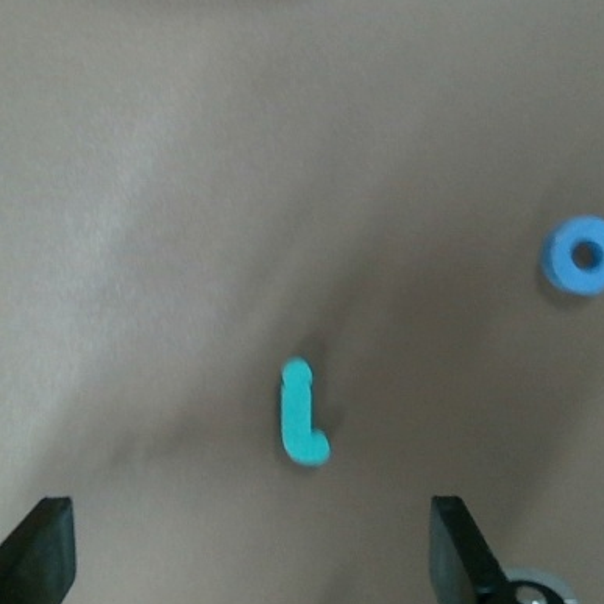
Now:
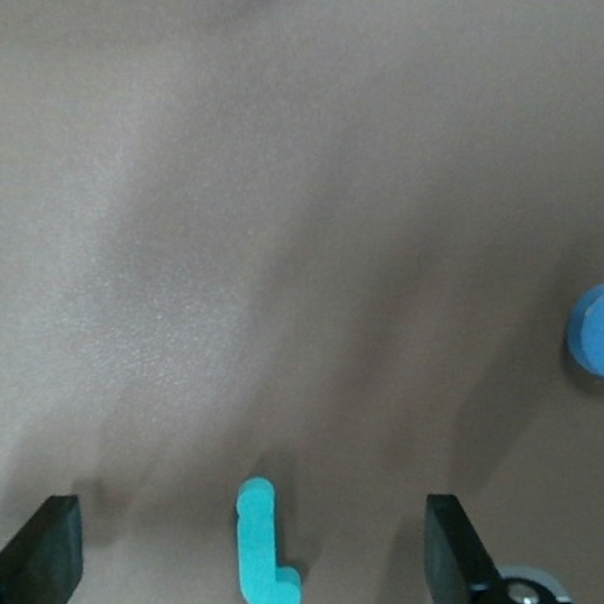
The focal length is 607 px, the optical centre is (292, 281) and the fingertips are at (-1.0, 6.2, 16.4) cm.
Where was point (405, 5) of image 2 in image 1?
out of view
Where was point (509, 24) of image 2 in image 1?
[506, 11]
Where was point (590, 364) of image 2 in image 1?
[560, 281]
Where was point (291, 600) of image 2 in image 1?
[323, 452]
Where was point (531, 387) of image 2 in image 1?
[514, 302]
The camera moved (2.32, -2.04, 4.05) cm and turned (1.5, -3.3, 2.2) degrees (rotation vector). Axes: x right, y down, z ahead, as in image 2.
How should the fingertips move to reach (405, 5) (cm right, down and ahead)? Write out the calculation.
Same point in image 1: out of view, so can't triangulate
Depth ≈ 15.5 cm
Right of the camera = (x − centre x) × depth / focal length = (405 − 292) × 15.5 / 607 = 2.9 cm
Down from the camera = (y − centre y) × depth / focal length = (5 − 281) × 15.5 / 607 = -7.0 cm
From the fingertips = (right, down, depth) − fingertips = (2.9, -7.0, 15.5) − (-1.0, 6.2, 16.4) = (3.9, -13.2, -0.9) cm
Would closing now pinch that exact spot? no
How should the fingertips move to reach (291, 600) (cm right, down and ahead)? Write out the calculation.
Same point in image 1: (323, 452)
Lens distortion: small
Without the rotation = (323, 452) rotated by (-1.5, 3.3, -2.2) degrees = (366, 468)
Parallax in y = 468 − 600 = -132 px
Pixels from centre = 468 − 281 = 187 px
Depth = (focal length × move down − pixels from centre × move ahead) / parallax = (607 × (-2.04) − 187 × 4.05) / (-132) = (-1238.28 − 757.35) / (-132) = -1995.63 / (-132) = 15.1 cm
Right of the camera = (x − centre x) × depth / focal length = (291 − 292) × 15.1 / 607 = 0.0 cm
Down from the camera = (y − centre y) × depth / focal length = (600 − 281) × 15.1 / 607 = 7.9 cm
From the fingertips = (right, down, depth) − fingertips = (0.0, 7.9, 15.1) − (-1.0, 6.2, 16.4) = (1.0, 1.7, -1.3) cm
Would closing now pinch that exact spot? maybe
